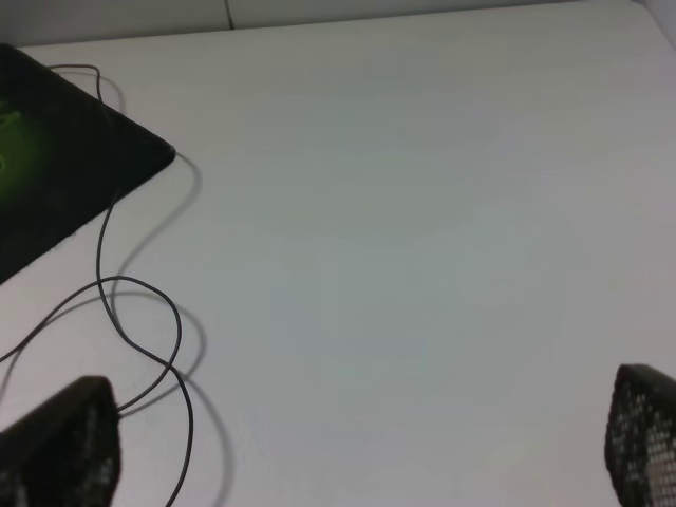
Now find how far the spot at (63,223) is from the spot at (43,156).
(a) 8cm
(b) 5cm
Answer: a
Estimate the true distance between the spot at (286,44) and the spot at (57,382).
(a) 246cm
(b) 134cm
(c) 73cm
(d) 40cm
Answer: d
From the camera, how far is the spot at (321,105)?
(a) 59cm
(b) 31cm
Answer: a
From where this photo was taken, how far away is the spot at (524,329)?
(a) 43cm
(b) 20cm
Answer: a
